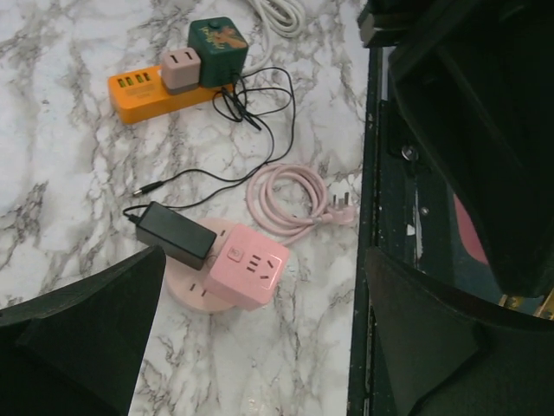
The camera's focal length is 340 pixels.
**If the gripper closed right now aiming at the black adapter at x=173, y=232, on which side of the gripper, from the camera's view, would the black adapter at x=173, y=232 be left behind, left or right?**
Left

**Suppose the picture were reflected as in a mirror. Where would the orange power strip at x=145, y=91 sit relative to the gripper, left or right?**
Right

